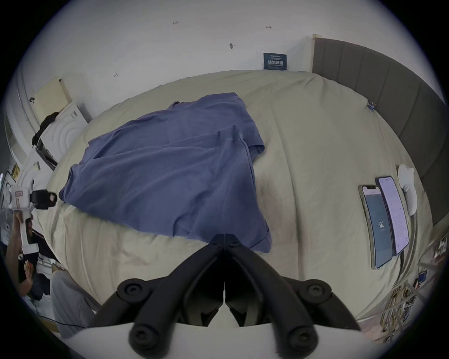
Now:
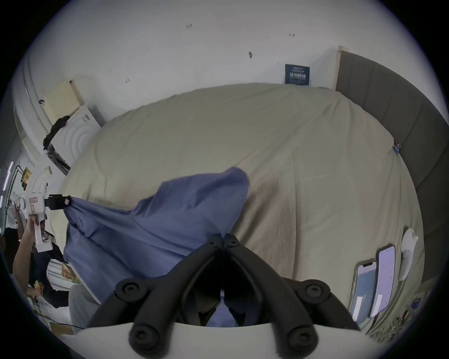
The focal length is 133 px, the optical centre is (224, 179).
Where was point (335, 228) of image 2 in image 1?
[327, 154]
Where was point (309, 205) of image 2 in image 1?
[294, 135]
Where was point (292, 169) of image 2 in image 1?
[272, 113]
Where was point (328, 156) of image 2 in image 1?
[306, 107]
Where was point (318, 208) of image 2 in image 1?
[303, 138]
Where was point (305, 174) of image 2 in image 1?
[285, 116]
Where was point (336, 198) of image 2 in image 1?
[320, 132]
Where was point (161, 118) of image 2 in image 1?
[147, 101]
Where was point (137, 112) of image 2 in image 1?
[124, 103]
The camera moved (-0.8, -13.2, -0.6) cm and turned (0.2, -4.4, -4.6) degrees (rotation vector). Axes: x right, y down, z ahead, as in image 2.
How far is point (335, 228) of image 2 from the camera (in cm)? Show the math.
In image 1: (327, 154)
Lens distortion: too large to triangulate
Estimated depth ~ 19.8 cm
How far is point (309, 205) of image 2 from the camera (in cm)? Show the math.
In image 1: (294, 135)
Lens distortion: too large to triangulate
Estimated depth ~ 23.9 cm
